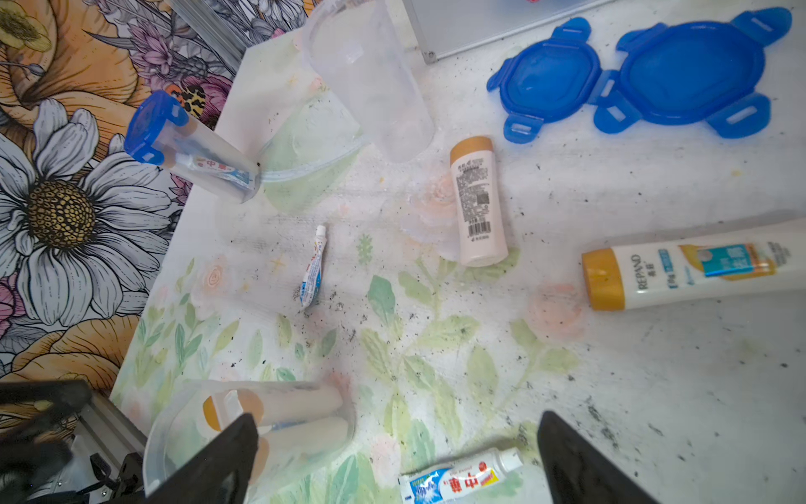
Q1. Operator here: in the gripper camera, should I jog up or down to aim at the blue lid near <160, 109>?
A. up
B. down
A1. A.

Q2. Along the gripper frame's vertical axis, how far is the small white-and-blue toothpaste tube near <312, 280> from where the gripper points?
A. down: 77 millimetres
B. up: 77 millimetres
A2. A.

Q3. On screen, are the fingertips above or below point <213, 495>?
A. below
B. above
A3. B.

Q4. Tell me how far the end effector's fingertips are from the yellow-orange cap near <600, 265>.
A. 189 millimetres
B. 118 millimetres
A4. A.

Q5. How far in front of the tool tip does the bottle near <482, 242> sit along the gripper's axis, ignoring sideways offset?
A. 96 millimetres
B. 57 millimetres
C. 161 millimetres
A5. C.

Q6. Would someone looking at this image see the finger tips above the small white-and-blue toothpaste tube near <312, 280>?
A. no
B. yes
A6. A.

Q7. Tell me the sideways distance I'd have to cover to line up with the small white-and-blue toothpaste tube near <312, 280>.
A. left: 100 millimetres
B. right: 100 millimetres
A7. A.

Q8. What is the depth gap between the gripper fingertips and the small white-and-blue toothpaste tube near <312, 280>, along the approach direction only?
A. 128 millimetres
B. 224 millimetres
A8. B.

